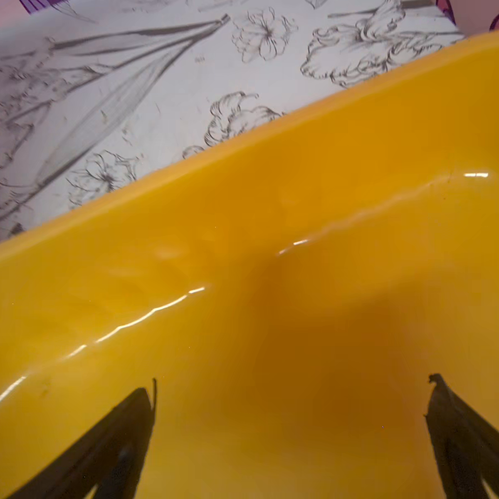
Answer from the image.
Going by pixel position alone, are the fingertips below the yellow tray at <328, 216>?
yes

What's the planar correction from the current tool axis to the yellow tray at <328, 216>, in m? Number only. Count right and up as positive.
(0.022, 0.030)

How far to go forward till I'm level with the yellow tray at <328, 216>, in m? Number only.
0.088

